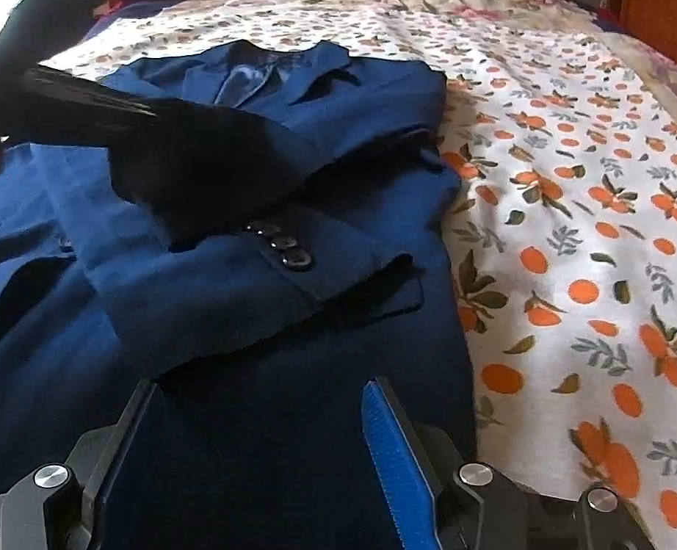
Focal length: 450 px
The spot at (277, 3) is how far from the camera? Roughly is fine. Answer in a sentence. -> From the viewpoint of this photo, the spot at (277, 3) is 42 in away.
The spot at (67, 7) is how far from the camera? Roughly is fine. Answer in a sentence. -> From the viewpoint of this photo, the spot at (67, 7) is 5 in away.
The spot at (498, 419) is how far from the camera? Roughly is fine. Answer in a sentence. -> From the viewpoint of this photo, the spot at (498, 419) is 7 in away.
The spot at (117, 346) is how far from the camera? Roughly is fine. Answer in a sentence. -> From the viewpoint of this photo, the spot at (117, 346) is 7 in away.
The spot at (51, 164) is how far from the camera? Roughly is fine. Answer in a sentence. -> From the viewpoint of this photo, the spot at (51, 164) is 13 in away.
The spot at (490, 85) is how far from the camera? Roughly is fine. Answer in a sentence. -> From the viewpoint of this photo, the spot at (490, 85) is 21 in away.
